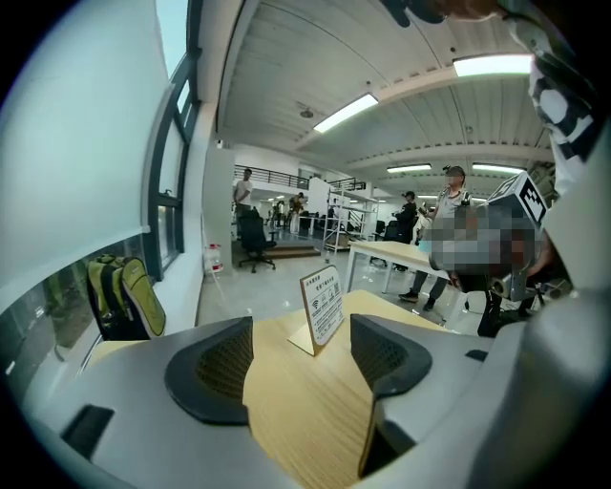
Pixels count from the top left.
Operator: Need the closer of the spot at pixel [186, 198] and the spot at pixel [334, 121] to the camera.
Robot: the spot at pixel [186, 198]
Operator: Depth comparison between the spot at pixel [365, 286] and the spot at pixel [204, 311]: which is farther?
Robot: the spot at pixel [365, 286]
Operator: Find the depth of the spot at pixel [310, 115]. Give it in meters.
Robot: ~1.65 meters
